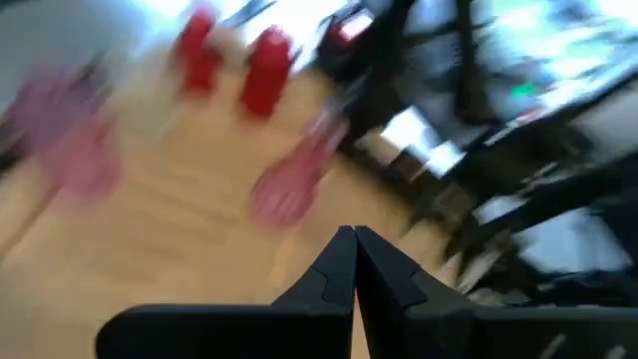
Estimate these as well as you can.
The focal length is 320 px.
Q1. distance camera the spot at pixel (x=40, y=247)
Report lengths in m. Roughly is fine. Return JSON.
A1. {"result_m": 0.27}

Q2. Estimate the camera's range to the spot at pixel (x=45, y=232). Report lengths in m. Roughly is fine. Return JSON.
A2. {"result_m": 0.28}

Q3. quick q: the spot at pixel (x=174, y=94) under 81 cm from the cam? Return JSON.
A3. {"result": true}

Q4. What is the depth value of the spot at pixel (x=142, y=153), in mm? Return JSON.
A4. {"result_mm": 362}

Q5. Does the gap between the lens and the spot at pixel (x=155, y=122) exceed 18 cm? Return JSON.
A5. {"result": true}

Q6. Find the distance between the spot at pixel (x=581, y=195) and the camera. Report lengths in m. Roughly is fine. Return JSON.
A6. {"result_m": 0.52}

